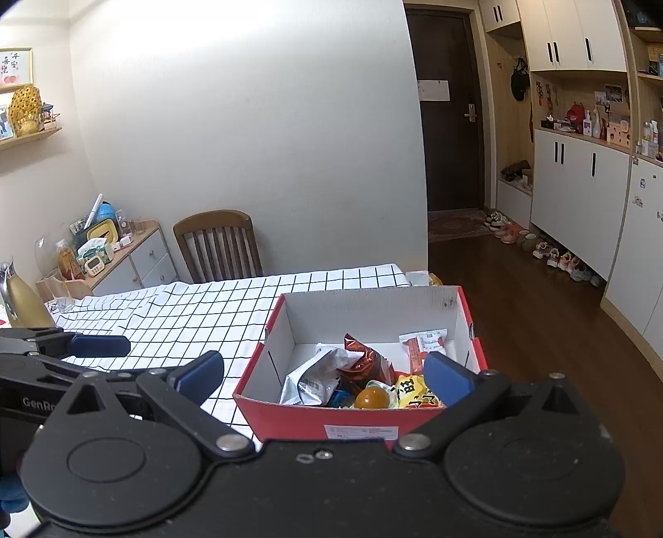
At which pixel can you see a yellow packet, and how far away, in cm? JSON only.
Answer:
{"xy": [414, 393], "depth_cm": 33.1}

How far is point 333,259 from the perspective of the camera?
1.47 meters

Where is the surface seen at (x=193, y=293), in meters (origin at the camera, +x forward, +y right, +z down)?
(0.750, -0.343, 0.029)

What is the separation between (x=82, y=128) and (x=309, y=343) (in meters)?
1.62

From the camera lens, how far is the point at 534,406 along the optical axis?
6.4 cm

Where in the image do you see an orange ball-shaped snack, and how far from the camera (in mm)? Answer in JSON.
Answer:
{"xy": [372, 397], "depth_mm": 334}

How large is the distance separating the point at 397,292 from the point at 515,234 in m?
2.34

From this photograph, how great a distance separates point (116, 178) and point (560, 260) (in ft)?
9.30

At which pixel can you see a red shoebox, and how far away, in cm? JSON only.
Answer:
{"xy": [373, 298], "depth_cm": 46.1}

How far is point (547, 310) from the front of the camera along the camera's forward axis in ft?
4.91

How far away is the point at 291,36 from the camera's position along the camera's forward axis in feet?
3.14

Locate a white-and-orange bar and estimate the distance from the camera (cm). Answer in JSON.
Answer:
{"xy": [419, 348], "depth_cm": 43.7}

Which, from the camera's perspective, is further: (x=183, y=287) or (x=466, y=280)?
(x=466, y=280)

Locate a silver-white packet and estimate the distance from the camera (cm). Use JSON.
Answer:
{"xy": [315, 377], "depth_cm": 36.5}

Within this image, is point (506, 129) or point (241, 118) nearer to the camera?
point (241, 118)

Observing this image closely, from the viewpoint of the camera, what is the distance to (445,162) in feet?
8.71

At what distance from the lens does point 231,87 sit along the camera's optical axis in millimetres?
1063

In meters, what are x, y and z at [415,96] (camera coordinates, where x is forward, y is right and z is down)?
(1.080, 0.376, -0.779)

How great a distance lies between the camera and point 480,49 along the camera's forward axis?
1971mm

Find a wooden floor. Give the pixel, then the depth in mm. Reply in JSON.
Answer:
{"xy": [539, 323], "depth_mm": 1432}

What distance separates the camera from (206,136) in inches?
45.89

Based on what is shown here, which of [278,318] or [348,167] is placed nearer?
[278,318]

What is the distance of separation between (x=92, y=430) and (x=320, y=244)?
139.7 cm
